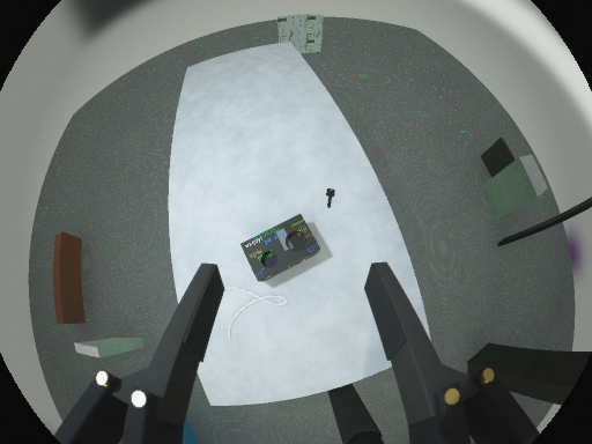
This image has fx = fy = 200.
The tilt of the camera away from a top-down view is 18 deg.
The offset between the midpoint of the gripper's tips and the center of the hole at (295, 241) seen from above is 0.073m.
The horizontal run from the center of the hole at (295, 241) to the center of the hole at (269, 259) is 0.056m.
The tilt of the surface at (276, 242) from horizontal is 0 deg.
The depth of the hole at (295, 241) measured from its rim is 0.013m.
